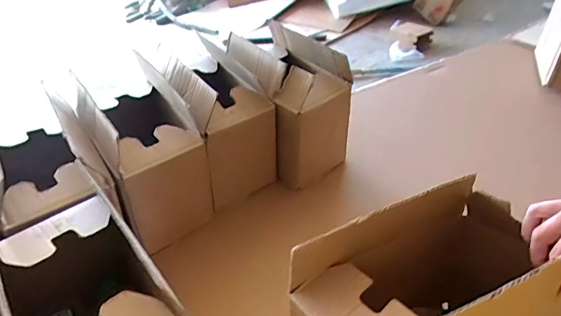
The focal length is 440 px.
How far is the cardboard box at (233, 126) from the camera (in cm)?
77.5
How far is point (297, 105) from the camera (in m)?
0.745
